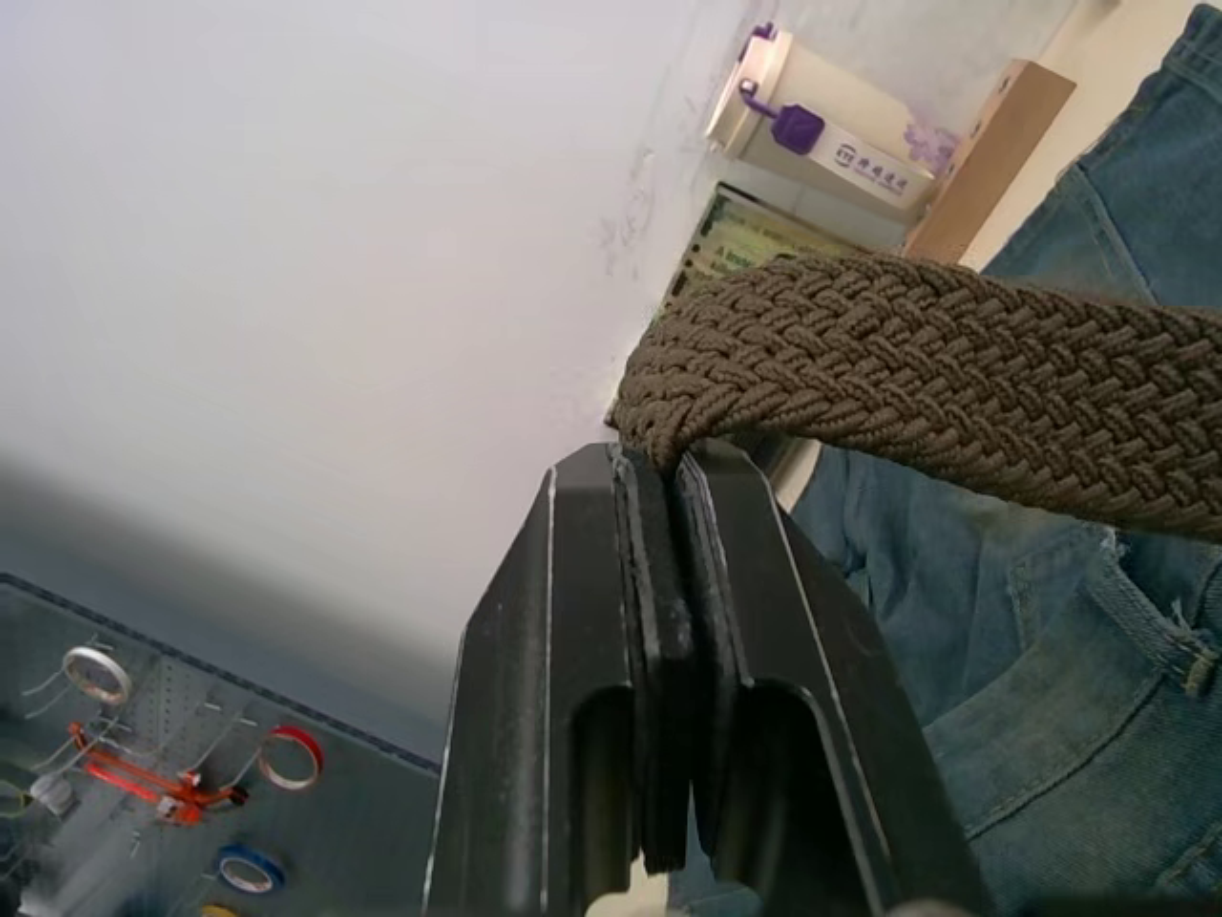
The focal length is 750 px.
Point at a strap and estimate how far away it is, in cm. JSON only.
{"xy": [915, 365], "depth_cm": 8.6}
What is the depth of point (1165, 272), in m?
0.28
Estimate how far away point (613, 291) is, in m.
0.70
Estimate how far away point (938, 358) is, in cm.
8.7
